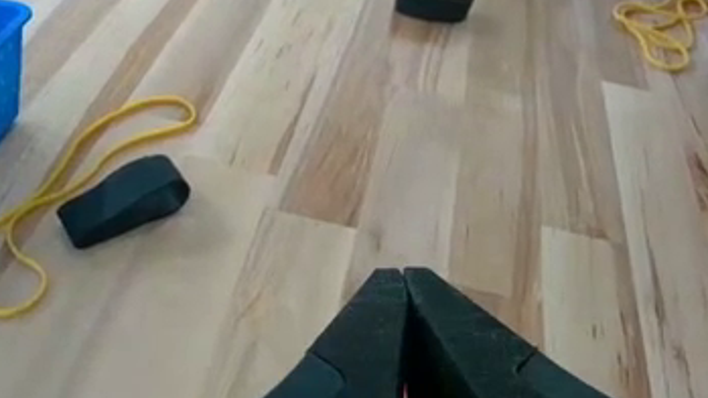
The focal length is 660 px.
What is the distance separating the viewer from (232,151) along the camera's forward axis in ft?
1.080

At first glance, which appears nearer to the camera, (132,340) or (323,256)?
(132,340)

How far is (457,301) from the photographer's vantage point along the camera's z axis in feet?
0.298

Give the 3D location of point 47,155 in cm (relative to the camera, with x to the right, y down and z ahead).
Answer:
(-14.6, -2.1, 30.9)

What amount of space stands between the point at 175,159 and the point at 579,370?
20.6 cm

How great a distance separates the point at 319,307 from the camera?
273 millimetres

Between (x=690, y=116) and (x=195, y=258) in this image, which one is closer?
(x=195, y=258)

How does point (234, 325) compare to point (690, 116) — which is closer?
point (234, 325)

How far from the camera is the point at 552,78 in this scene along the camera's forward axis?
417 mm

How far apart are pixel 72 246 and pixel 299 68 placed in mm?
170

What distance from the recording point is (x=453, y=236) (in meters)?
0.312

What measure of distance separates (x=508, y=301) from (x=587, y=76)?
0.201 metres

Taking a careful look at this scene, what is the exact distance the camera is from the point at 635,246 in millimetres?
325

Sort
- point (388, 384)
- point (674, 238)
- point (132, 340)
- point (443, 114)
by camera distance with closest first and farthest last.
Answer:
point (388, 384) → point (132, 340) → point (674, 238) → point (443, 114)

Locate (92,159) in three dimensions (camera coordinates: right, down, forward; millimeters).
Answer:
(-125, -19, 312)

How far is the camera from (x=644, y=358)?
27.9cm

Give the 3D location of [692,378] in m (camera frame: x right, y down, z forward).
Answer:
(0.141, 0.075, 0.275)

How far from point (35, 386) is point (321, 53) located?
246 mm

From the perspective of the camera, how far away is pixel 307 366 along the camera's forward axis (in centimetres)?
7.1

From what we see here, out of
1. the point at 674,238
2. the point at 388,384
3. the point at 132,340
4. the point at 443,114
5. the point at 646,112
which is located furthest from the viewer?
the point at 646,112

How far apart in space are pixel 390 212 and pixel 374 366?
0.248 meters

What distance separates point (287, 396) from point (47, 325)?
218 mm

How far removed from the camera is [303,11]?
43.1cm
